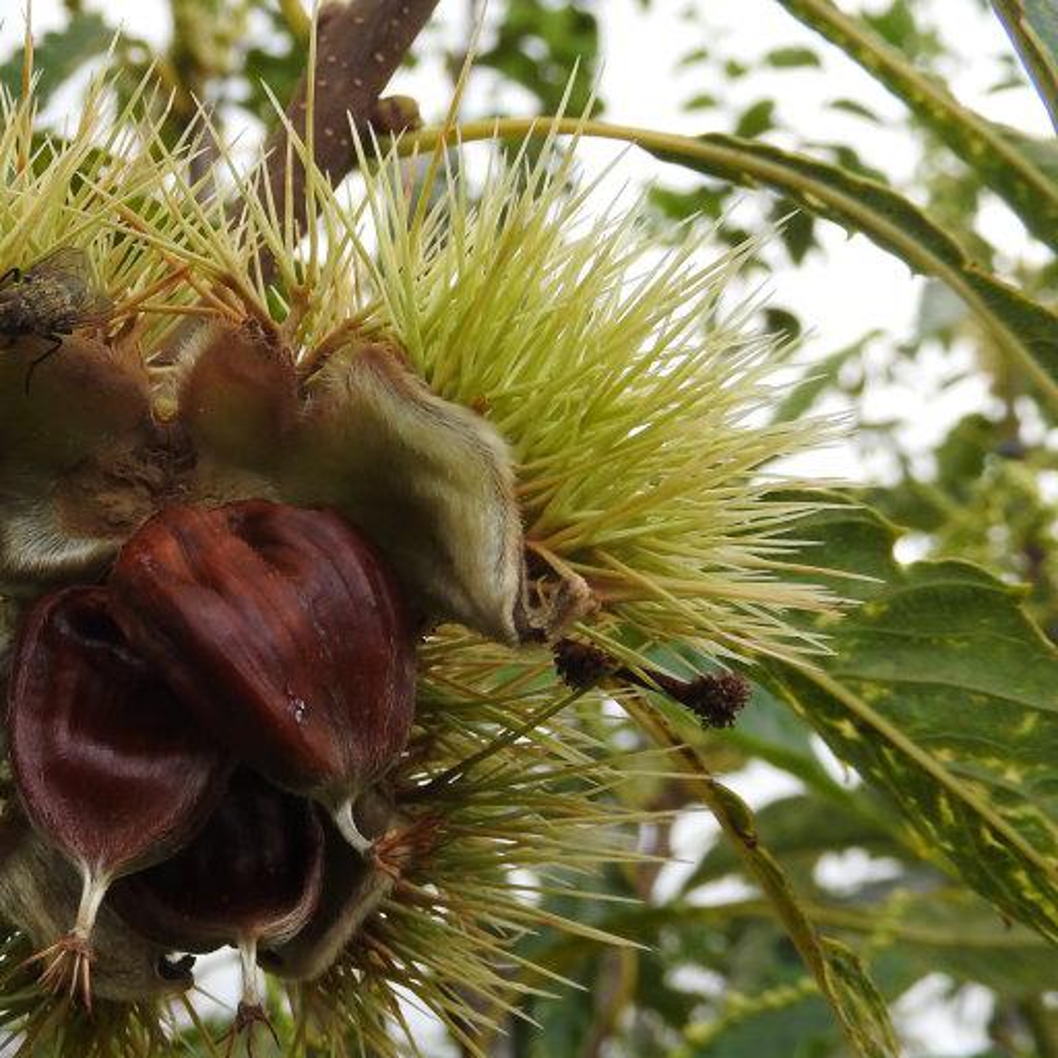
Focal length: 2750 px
Question: Not the pixel distance, the real one: how far is the glossy brown nut at column 275, row 637 from the dark insect at column 40, row 304? Answer in a sentence.
Answer: Taking depth into account, the glossy brown nut at column 275, row 637 and the dark insect at column 40, row 304 are 3.1 cm apart.

Question: At what distance from the camera does the brown chestnut at column 100, row 757 appear? Answer in a sentence.
Answer: Looking through the camera, the brown chestnut at column 100, row 757 is about 21.4 cm away.

Question: Depth to the spiny green husk at column 333, row 292, please. Answer in a sentence.
Answer: The spiny green husk at column 333, row 292 has a depth from the camera of 22.3 cm.

Question: I need to know: is the dark insect at column 40, row 304 over 50 cm from the camera? (yes/no)
Answer: No.

Question: How far is point column 426, row 443 from where the picture was taken? Answer in a sentence.
Answer: The camera is separated from point column 426, row 443 by 21.4 cm.

Question: From the camera's point of view, is the glossy brown nut at column 275, row 637 more than 50 cm away? (yes/no)
Answer: No.

Question: Checking: how far is point column 525, row 290 from my camera right now? Answer in a sentence.
Answer: Point column 525, row 290 is at a depth of 21.9 cm.

Question: How far does the camera sit from point column 575, row 829? Answer in a sentence.
Answer: The camera sees point column 575, row 829 at a depth of 23.7 cm.

